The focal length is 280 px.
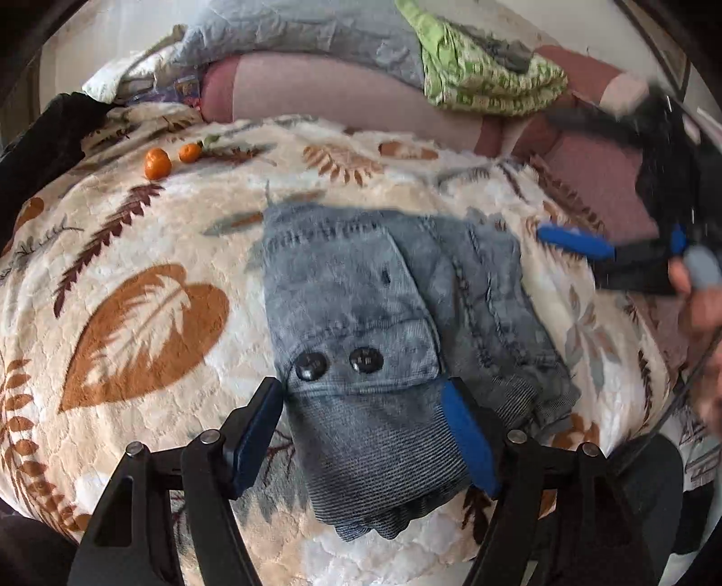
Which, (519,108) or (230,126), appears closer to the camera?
(230,126)

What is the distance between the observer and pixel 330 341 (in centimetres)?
12.8

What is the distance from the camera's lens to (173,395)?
5.21 inches

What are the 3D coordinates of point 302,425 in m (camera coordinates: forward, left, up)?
(0.113, 0.025, -0.051)

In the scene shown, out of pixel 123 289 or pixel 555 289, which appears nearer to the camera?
pixel 123 289

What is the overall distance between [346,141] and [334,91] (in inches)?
7.79

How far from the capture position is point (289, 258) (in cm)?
16.5

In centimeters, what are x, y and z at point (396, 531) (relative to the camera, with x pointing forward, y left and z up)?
(9.2, -1.6, -9.7)

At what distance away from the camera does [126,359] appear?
13.4 centimetres

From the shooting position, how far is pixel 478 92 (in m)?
0.44

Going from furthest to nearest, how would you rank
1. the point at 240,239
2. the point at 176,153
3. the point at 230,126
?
the point at 230,126
the point at 176,153
the point at 240,239

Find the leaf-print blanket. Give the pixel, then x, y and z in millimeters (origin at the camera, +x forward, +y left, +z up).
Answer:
(136, 316), at (155, 164, -4)

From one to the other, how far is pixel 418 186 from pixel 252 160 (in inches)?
9.04

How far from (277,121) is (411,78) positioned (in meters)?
0.32

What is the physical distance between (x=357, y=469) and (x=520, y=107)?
821 millimetres

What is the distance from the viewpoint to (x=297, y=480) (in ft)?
0.41

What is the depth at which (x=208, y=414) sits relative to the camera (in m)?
0.13

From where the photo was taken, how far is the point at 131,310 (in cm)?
15.6
